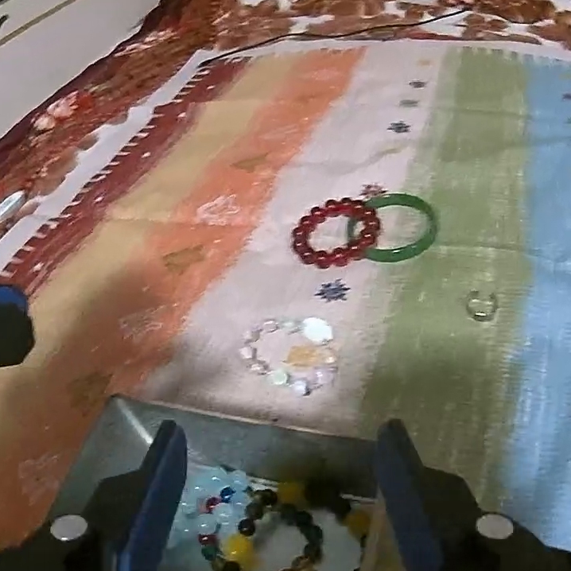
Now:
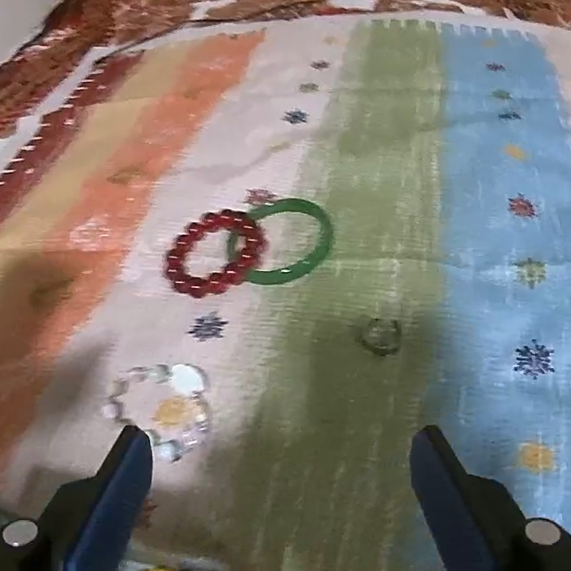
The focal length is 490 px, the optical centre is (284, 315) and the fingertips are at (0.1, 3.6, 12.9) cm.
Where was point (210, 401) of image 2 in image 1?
[337, 348]
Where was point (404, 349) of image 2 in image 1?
[497, 318]
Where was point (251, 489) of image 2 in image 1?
[375, 418]
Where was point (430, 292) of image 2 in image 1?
[518, 275]
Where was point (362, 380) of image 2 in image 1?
[464, 339]
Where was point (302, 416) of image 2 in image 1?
[415, 364]
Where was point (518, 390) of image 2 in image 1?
out of view
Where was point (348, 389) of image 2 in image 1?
[453, 345]
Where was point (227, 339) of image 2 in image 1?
[351, 302]
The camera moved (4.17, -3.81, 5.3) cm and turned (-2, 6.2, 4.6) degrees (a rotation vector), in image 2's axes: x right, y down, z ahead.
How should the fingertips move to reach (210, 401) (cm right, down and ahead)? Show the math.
Same point in image 1: (337, 348)
Lens distortion: small
With the camera's turn undone = (337, 348) rotated by (2, -6.2, -4.6) degrees = (286, 329)
Shift in x = 286 - 210 = 76 px
Pixels from centre = 286 - 284 = 2 px
Depth = (focal length × move right - pixels from centre × move ahead) / shift = (490 × 4.17 - 2 × 5.3) / 76 = (2043.3 - 10.6) / 76 = 2032.7 / 76 = 26.7 cm
Right of the camera = (x - centre x) × depth / focal length = (210 - 284) × 26.7 / 490 = -4.0 cm
Down from the camera = (y - centre y) × depth / focal length = (401 - 315) × 26.7 / 490 = 4.7 cm
From the fingertips = (right, down, depth) - fingertips = (-4.0, 4.7, 26.7) - (0.1, 3.6, 12.9) = (-4.1, 1.1, 13.8) cm
Between the fingers? no
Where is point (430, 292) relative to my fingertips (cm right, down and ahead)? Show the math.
Same point in image 1: (518, 275)
Lens distortion: too large to triangulate
Estimated depth ≈ 27.8 cm
Right of the camera ≈ 8.6 cm
Down from the camera ≈ -1.4 cm
From the fingertips = (right, down, depth) - fingertips = (8.6, -1.4, 27.8) - (0.1, 3.6, 12.9) = (8.5, -5.0, 14.9) cm
Between the fingers? no
